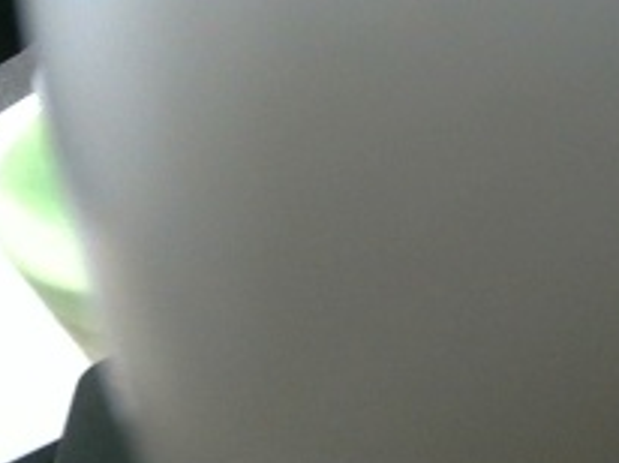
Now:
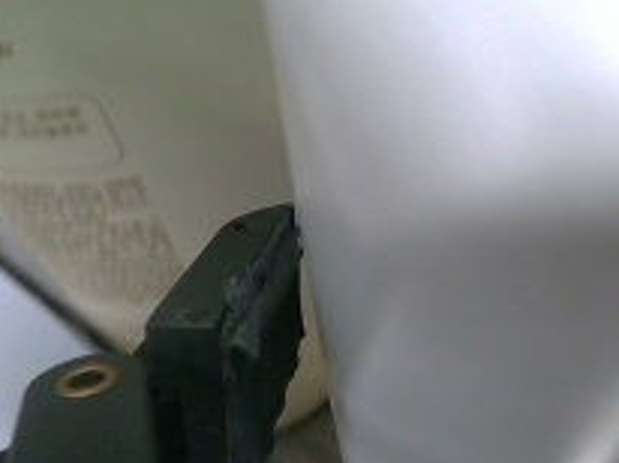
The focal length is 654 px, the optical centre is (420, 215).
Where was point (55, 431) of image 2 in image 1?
on the gripper
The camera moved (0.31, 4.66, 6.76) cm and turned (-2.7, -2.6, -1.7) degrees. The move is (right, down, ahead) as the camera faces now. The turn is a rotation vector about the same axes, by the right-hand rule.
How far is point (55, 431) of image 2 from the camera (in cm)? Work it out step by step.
In image 1: it moves with the camera, so can't triangulate
Depth ≈ 5.9 cm
